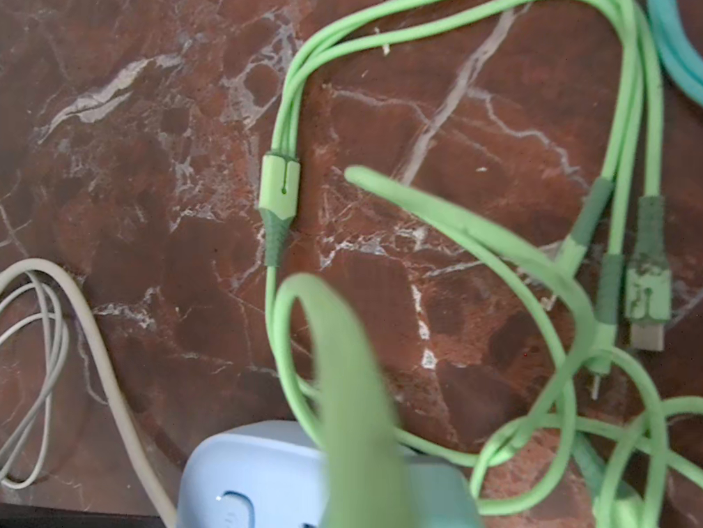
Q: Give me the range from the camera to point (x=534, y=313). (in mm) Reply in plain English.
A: Measured from the camera, point (x=534, y=313) is 140 mm away.
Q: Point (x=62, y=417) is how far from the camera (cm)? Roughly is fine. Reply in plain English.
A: In this image, the depth of point (x=62, y=417) is roughly 27 cm.
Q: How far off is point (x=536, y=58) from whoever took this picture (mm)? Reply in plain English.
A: Measured from the camera, point (x=536, y=58) is 150 mm away.
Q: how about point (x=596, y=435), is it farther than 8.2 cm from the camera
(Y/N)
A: Y
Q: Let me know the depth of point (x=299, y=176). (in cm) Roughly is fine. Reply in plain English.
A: In this image, the depth of point (x=299, y=176) is roughly 19 cm.
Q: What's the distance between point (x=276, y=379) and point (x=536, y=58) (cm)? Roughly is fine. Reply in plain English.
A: A string stretched from point (x=276, y=379) to point (x=536, y=58) would measure 15 cm.
